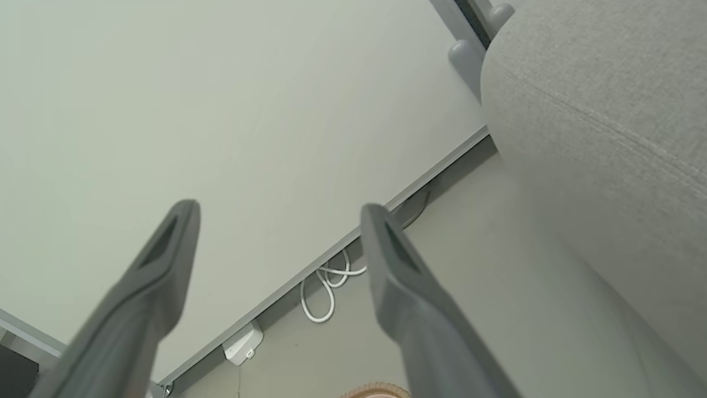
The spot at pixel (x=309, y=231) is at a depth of 77.7 centimeters.
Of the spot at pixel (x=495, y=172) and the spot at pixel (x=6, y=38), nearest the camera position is the spot at pixel (x=6, y=38).
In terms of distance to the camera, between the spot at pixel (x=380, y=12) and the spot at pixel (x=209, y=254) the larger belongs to the spot at pixel (x=209, y=254).
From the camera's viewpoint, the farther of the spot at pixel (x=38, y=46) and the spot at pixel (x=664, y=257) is the spot at pixel (x=38, y=46).
